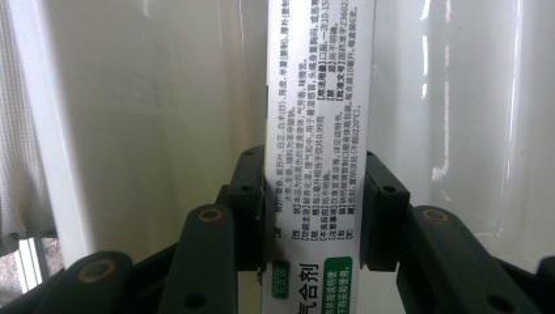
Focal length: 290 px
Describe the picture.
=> A black gripper holds a slim white box printed with Chinese text and green labels, above a pale, smooth-walled container.
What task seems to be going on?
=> Gripping a medicine box
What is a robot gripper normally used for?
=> It is used to grasp and hold objects so they can be moved.
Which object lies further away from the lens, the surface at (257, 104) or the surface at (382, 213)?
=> surface at (257, 104)
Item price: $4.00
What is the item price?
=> $4.00
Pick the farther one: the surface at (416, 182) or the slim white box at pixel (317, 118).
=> surface at (416, 182)
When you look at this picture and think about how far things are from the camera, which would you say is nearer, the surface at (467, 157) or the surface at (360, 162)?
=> surface at (360, 162)
